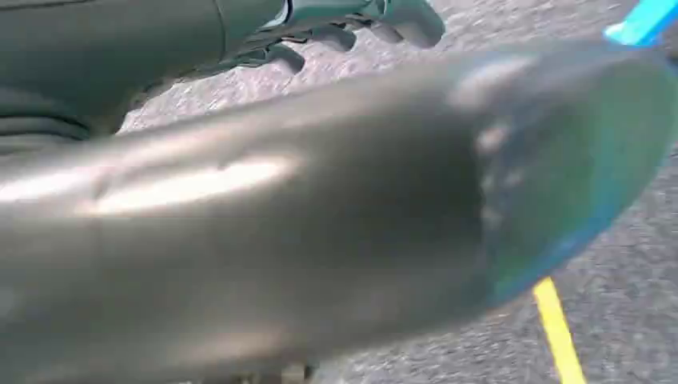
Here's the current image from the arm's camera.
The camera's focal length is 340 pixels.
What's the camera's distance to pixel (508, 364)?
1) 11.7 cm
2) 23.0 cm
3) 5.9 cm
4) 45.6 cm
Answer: 4
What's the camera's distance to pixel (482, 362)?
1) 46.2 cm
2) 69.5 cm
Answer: 1
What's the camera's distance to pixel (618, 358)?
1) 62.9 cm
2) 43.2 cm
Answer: 2
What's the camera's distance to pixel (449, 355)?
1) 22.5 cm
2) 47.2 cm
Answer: 2
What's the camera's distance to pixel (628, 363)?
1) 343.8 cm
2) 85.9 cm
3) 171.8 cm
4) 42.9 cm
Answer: 4
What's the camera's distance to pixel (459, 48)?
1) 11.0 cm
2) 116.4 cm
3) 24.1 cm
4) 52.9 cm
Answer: 4
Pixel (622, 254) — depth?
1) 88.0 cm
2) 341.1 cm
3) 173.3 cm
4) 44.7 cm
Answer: 4
